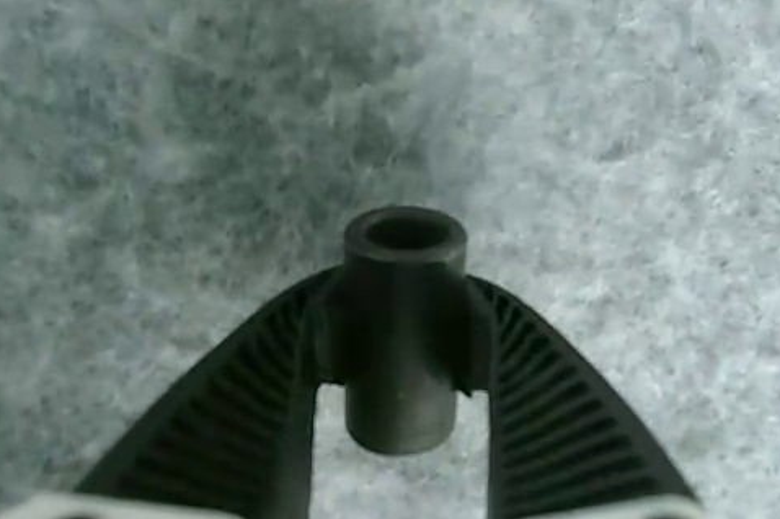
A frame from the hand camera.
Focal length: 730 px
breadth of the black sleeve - 1.0 inches.
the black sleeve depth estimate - 4.2 inches.
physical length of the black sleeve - 1.5 inches.
